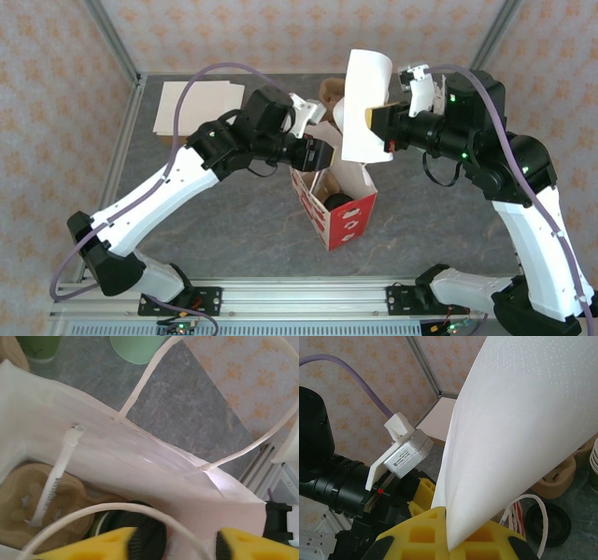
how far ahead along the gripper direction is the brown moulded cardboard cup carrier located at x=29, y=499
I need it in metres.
about 0.183 meters
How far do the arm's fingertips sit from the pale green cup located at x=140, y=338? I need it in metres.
about 0.438 meters
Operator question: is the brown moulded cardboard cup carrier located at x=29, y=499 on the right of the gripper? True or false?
false
